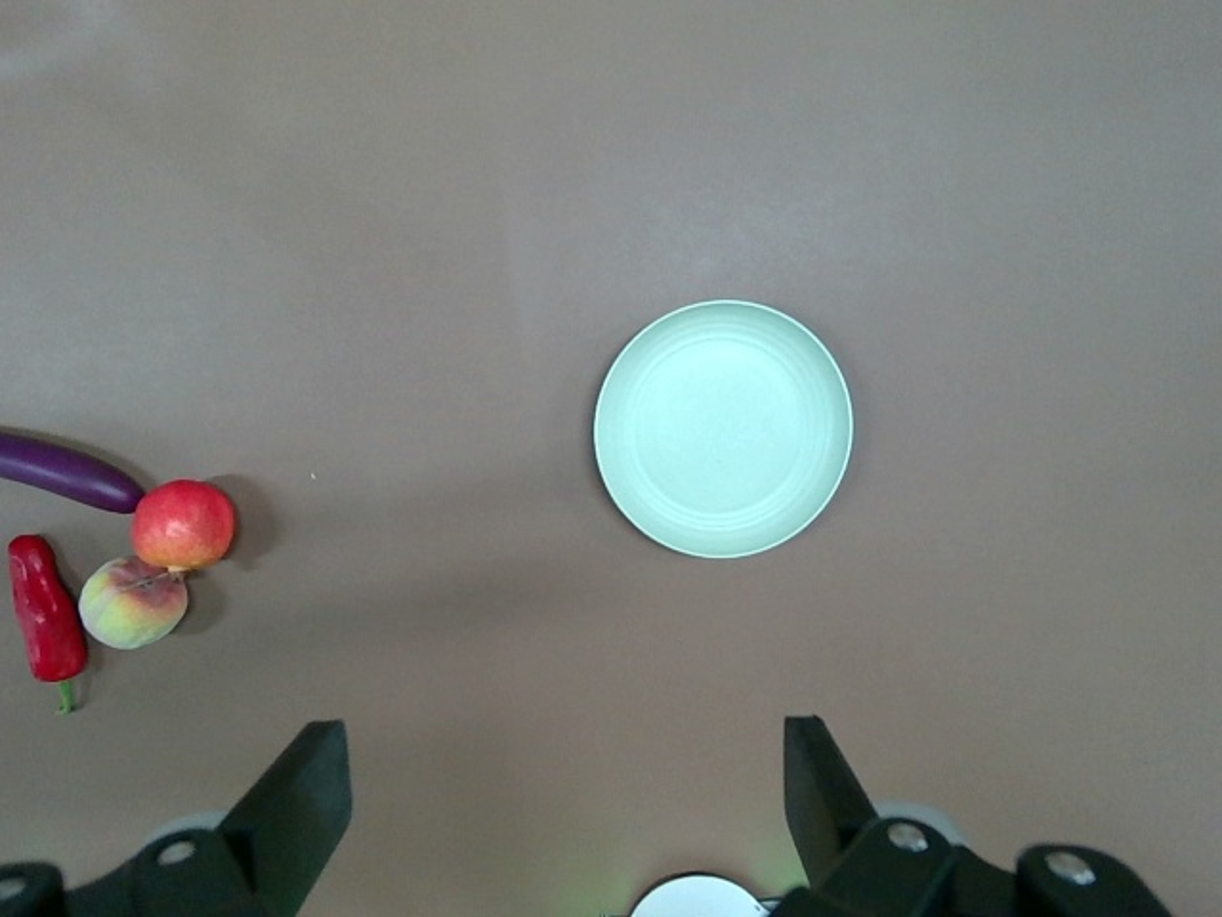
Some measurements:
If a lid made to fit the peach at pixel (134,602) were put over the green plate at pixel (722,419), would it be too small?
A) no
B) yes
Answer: B) yes
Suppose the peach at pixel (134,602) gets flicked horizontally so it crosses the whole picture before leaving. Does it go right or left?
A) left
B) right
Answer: B) right
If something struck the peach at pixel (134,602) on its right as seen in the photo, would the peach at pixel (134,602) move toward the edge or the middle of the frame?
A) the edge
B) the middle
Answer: A) the edge
